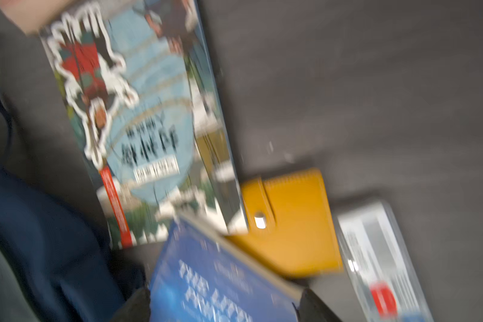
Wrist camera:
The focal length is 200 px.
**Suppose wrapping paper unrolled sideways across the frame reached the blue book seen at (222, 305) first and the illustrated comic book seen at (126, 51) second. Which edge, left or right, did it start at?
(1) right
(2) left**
(1) right

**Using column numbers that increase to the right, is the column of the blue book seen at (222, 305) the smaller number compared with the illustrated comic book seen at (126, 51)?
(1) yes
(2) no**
(2) no

